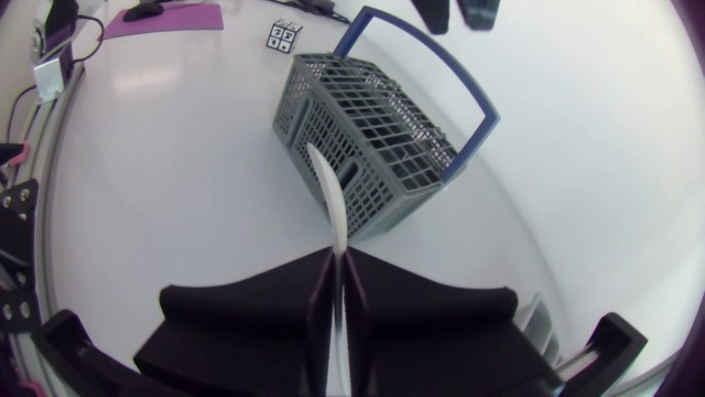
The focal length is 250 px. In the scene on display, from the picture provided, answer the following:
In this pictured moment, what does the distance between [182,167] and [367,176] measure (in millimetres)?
216

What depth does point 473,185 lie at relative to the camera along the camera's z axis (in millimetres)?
524

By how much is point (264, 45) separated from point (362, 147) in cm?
45.5

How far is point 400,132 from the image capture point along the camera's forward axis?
26.5 cm

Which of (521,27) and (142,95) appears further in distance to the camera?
(521,27)

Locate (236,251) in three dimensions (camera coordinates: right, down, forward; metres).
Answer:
(-0.108, 0.067, 0.233)

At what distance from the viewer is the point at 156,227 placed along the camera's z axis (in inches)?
8.01

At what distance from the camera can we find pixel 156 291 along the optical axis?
170 millimetres

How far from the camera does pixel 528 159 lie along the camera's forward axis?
0.535 m

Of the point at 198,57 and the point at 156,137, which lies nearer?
the point at 156,137

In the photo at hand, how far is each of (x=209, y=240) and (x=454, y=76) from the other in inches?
29.47

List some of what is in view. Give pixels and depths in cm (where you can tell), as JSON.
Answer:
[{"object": "basket", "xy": [375, 131], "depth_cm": 24.1}, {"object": "white utensil", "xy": [329, 199]}]

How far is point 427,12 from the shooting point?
0.399 ft

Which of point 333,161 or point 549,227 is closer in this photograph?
point 333,161

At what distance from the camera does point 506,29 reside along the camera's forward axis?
482 millimetres

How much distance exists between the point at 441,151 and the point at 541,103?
1.548ft

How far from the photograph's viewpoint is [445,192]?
45.4 centimetres

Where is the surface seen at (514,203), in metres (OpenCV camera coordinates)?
(0.485, 0.050, 0.584)
